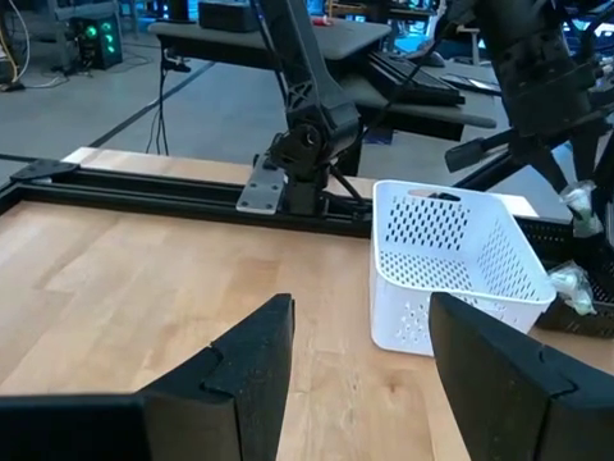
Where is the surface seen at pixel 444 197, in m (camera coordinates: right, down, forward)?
(0.159, -0.038, 0.475)

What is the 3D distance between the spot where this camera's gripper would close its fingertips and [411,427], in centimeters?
24.8

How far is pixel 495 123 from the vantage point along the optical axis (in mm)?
796

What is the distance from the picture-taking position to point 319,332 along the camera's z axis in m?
0.385

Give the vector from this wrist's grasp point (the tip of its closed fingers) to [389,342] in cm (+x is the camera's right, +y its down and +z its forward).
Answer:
(5.9, 7.9, 25.4)

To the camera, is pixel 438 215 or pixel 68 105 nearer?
pixel 438 215

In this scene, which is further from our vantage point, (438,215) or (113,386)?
(438,215)

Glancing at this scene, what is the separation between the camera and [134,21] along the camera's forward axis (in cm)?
504.8

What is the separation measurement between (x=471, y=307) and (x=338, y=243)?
418mm

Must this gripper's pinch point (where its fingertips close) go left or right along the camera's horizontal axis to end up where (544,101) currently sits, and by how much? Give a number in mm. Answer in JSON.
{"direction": "right", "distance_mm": 174}

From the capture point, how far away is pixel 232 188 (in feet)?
1.871

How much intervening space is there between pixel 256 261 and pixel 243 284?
41 mm

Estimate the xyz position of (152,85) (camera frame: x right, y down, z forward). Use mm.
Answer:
(-1497, -1412, 4078)

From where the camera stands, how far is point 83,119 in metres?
3.156

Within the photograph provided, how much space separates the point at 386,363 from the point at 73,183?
471mm

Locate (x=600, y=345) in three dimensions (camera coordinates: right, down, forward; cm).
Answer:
(29.1, 11.4, 39.6)

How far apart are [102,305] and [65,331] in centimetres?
3.9

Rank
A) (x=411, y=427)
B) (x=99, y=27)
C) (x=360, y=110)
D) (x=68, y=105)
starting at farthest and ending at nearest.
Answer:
(x=99, y=27) → (x=68, y=105) → (x=360, y=110) → (x=411, y=427)

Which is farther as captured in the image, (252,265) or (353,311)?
(252,265)

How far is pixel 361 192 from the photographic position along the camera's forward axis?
2.079ft

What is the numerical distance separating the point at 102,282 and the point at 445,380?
15.92 inches

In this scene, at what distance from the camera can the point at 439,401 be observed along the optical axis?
0.330 m

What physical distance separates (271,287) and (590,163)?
12.25 inches

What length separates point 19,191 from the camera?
1.745 ft

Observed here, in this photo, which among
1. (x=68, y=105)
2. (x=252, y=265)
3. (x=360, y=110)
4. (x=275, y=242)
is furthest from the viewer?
(x=68, y=105)

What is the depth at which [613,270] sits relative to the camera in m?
0.433

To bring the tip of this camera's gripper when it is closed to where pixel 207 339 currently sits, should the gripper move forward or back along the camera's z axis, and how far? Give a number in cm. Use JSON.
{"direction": "forward", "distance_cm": 26.0}
